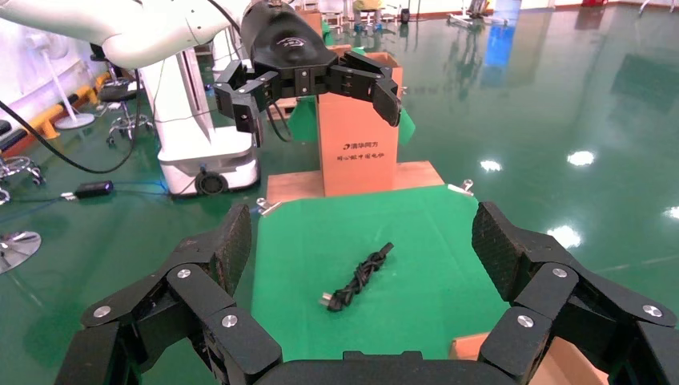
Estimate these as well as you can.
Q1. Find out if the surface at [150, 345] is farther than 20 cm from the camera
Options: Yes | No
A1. No

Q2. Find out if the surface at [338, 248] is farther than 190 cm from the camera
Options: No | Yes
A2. No

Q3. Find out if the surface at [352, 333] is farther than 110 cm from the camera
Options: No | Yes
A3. No

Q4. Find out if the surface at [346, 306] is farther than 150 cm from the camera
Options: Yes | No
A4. No

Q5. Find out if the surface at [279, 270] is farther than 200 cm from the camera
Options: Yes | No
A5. No

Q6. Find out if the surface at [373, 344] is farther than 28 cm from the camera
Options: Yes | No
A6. Yes

